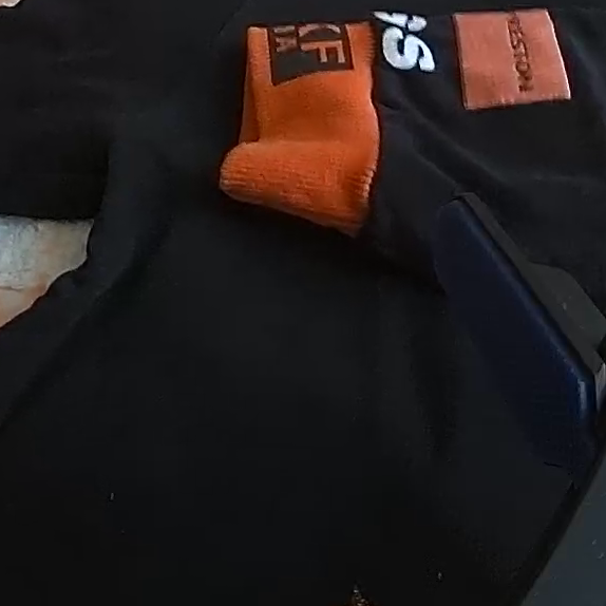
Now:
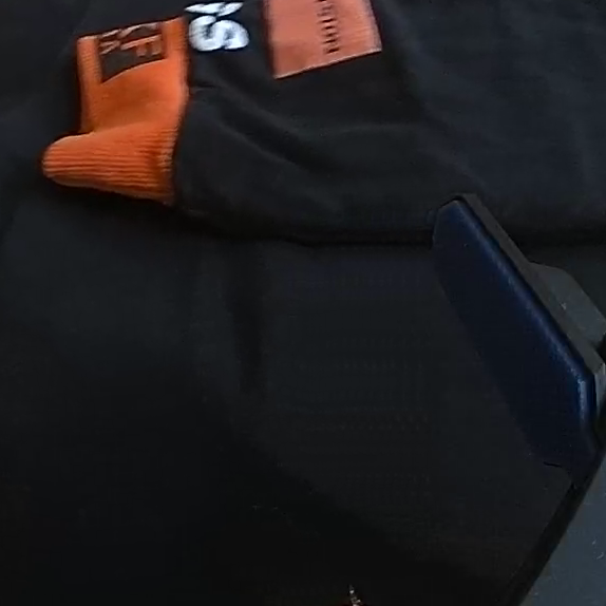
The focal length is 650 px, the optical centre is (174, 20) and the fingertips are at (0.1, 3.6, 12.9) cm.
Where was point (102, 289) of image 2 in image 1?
[274, 327]
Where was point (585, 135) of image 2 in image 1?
out of view
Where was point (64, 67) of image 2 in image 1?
[224, 59]
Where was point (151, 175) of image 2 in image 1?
[345, 203]
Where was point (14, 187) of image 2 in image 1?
[166, 194]
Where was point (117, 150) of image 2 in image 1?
[307, 169]
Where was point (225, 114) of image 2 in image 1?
[421, 144]
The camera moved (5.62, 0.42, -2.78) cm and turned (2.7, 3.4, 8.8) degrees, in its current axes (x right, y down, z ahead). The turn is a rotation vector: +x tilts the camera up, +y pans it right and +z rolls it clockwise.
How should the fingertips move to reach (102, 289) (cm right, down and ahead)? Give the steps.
Match in image 1: (274, 327)
Lens distortion: too large to triangulate
Depth ≈ 19.8 cm
Right of the camera ≈ -2.3 cm
Down from the camera ≈ 8.8 cm
Offset = (right, down, depth) − fingertips = (-2.3, 8.8, 19.8) − (0.1, 3.6, 12.9) = (-2.4, 5.2, 6.9) cm
Between the fingers? no
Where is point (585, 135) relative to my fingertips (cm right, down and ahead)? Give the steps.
Match in image 1: out of view, so can't triangulate
Depth ≈ 17.9 cm
Right of the camera ≈ 13.5 cm
Down from the camera ≈ 3.8 cm
Offset = (right, down, depth) − fingertips = (13.5, 3.8, 17.9) − (0.1, 3.6, 12.9) = (13.4, 0.2, 5.0) cm
Between the fingers? no
